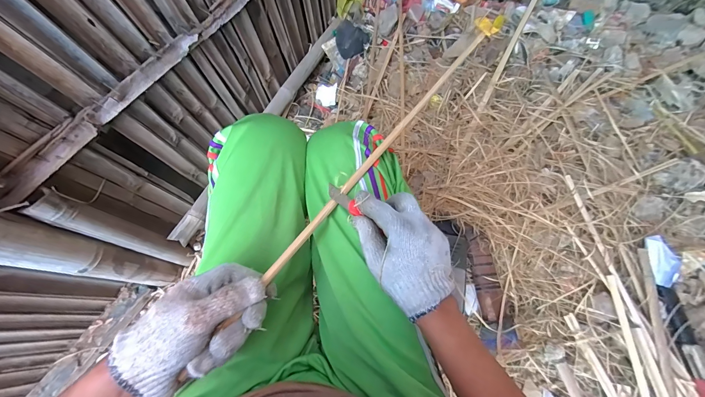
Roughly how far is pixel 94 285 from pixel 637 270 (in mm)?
1283

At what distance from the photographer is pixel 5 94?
41.3 cm

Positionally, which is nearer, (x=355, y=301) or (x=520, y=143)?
(x=355, y=301)

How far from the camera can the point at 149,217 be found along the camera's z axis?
0.683 m

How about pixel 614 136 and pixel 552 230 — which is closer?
pixel 552 230

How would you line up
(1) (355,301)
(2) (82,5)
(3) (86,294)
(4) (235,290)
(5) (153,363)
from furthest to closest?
(3) (86,294), (2) (82,5), (1) (355,301), (4) (235,290), (5) (153,363)

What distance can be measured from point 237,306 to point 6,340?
65.0cm

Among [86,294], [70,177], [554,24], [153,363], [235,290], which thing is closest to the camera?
[153,363]

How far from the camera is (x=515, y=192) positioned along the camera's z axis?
79.0 centimetres

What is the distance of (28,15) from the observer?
1.299 ft

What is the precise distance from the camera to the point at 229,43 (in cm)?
67.2

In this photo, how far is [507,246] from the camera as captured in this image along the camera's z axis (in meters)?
0.751

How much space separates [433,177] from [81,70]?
2.463ft

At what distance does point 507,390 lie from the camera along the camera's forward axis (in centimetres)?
29.7

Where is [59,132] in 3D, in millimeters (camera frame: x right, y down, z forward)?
(-461, -104, 475)

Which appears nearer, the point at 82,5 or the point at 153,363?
the point at 153,363

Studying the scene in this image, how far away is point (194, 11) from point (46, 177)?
0.385m

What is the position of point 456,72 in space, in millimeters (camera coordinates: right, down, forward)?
(316, -382, 920)

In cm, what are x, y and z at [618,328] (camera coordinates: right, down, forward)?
(59.9, 29.2, 68.1)

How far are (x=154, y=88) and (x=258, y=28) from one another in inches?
12.23

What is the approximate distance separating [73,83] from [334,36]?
70.4 cm

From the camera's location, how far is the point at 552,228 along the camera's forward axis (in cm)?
75.1

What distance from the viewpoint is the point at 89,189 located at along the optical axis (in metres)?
0.544
